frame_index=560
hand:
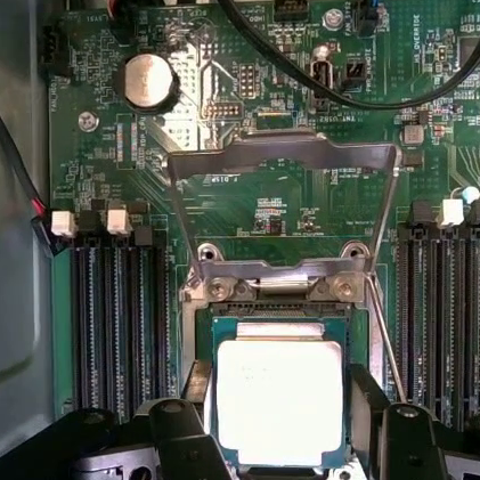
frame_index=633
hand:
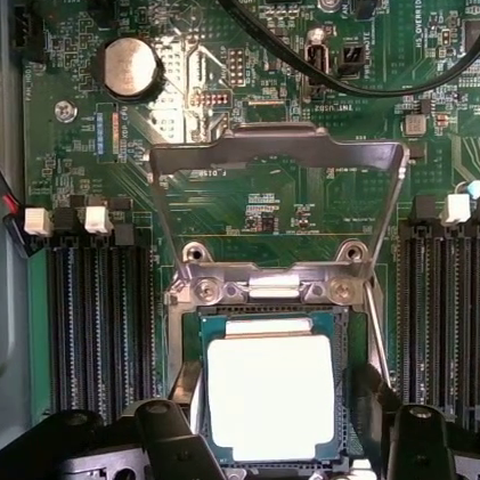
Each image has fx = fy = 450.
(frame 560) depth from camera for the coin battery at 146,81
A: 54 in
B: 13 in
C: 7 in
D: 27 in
C
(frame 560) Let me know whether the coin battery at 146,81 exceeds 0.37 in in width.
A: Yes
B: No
A
